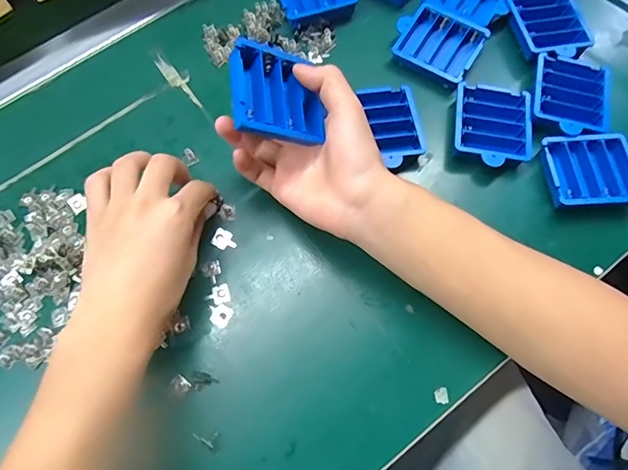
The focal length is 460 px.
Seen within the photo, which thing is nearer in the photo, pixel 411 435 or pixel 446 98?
pixel 411 435

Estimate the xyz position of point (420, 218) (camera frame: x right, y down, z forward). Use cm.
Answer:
(7.1, -1.1, 30.9)

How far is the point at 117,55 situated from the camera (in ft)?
1.468

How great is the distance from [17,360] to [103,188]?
0.150m

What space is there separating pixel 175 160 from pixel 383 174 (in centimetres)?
15.5

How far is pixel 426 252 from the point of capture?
310mm

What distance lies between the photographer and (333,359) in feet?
1.142

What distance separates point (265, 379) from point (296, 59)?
0.774ft

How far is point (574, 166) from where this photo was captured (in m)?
0.386

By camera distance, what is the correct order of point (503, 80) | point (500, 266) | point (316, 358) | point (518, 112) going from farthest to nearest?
1. point (503, 80)
2. point (518, 112)
3. point (316, 358)
4. point (500, 266)

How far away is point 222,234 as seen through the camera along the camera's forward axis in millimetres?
382

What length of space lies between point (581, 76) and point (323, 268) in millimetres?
292

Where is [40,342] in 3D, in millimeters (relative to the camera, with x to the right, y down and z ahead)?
(-208, 82, 351)

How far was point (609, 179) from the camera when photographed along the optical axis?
38.0 cm

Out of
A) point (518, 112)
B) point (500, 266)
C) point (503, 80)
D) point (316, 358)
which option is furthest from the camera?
point (503, 80)

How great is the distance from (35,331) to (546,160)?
43.4 cm

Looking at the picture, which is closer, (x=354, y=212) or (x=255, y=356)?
(x=354, y=212)

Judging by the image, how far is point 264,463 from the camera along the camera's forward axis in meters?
0.323

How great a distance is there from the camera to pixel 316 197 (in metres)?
0.335

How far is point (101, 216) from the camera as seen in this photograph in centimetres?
31.7

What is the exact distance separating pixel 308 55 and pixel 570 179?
0.261 metres

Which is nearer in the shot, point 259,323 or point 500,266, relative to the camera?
point 500,266

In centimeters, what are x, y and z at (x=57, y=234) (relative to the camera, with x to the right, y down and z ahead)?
(-21.3, -0.1, 38.4)
